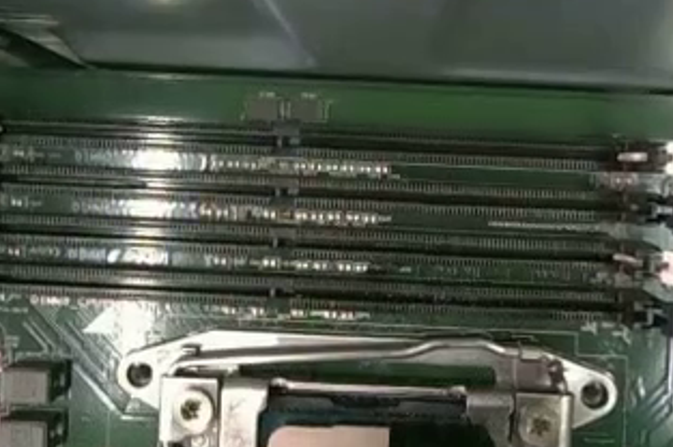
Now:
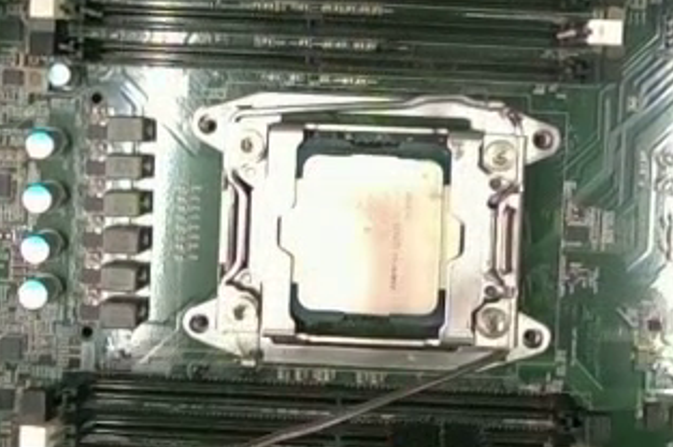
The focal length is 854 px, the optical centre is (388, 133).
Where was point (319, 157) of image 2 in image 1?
[290, 429]
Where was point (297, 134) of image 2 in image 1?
[260, 392]
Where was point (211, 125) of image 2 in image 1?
[144, 374]
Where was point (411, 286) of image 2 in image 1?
out of view
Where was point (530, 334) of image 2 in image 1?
out of view
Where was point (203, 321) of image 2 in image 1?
out of view
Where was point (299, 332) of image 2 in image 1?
out of view
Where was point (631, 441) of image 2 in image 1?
out of view
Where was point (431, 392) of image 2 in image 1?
out of view
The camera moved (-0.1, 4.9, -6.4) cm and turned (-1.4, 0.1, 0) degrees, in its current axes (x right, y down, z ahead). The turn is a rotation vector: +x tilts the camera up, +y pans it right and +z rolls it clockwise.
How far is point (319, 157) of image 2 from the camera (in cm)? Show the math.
Match in image 1: (290, 429)
Lens distortion: small
Without the rotation = (290, 429) rotated by (1.4, -0.1, 0) degrees = (289, 406)
Disparity in y = 406 − 157 = 249 px
Pixels from centre = 406 − 133 = 273 px
Depth = (focal length × move down − pixels from centre × move ahead) / disparity = (854 × 4.9 − 273 × (-6.4)) / 249 = (4184.6 − (-1747.2)) / 249 = 5931.8 / 249 = 23.8 cm
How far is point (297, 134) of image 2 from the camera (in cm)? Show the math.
Match in image 1: (260, 392)
Lens distortion: small
Without the rotation = (260, 392) rotated by (1.4, -0.1, 0) degrees = (259, 369)
Disparity in y = 369 − 134 = 235 px
Pixels from centre = 369 − 133 = 236 px
Depth = (focal length × move down − pixels from centre × move ahead) / disparity = (854 × 4.9 − 236 × (-6.4)) / 235 = (4184.6 − (-1510.4)) / 235 = 5695 / 235 = 24.2 cm
